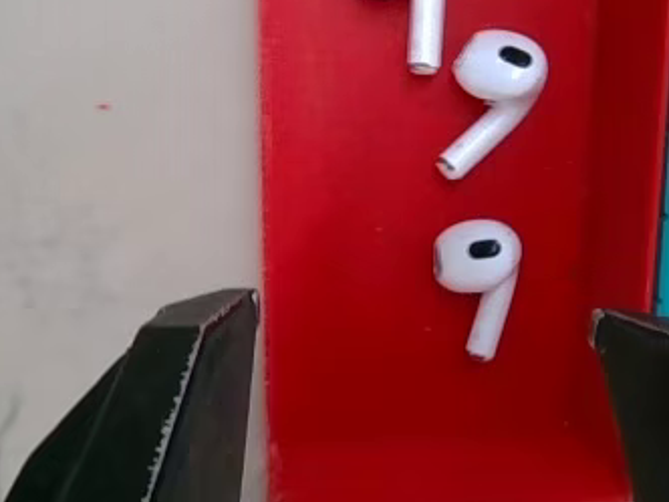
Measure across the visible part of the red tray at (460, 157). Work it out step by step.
True size ≈ 7.9 cm
Edge pixels: (264, 157), (661, 157)
Size in pixels = 661 - 264 = 397 px
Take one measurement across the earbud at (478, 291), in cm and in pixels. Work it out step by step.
True size ≈ 3.1 cm
Edge pixels: (478, 220), (478, 359)
Size in pixels = 359 - 220 = 139 px
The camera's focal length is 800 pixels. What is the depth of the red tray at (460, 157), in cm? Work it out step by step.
Depth = focal length * true size / size in pixels = 800 * 7.9 / 397 = 15.9 cm
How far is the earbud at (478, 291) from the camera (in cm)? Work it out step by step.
Depth = focal length * true size / size in pixels = 800 * 3.1 / 139 = 17.8 cm
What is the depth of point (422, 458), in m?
0.176
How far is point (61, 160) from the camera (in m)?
0.164
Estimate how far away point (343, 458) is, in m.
0.175
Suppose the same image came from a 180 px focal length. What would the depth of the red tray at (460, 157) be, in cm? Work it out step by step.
Depth = focal length * true size / size in pixels = 180 * 7.9 / 397 = 3.6 cm
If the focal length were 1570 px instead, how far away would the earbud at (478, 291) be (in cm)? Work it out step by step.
Depth = focal length * true size / size in pixels = 1570 * 3.1 / 139 = 35.0 cm
